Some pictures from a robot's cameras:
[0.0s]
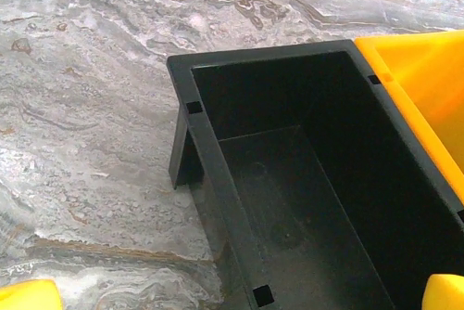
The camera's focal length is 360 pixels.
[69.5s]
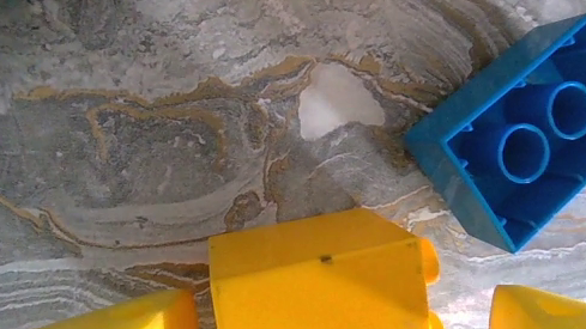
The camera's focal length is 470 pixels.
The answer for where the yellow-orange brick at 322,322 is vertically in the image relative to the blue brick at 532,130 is down.
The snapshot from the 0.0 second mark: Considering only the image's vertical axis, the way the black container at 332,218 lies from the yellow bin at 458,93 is down.
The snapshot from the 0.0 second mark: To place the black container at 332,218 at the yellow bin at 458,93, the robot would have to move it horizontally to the right in the image.
